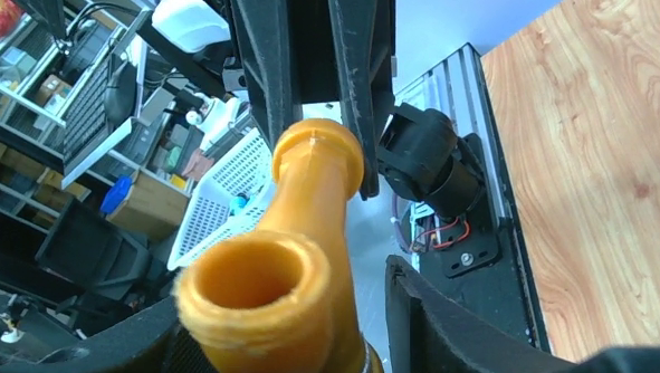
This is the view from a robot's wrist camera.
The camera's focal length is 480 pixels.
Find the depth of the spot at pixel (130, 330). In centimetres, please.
8.7
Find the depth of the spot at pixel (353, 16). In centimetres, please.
16.2
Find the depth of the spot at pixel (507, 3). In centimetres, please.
70.9
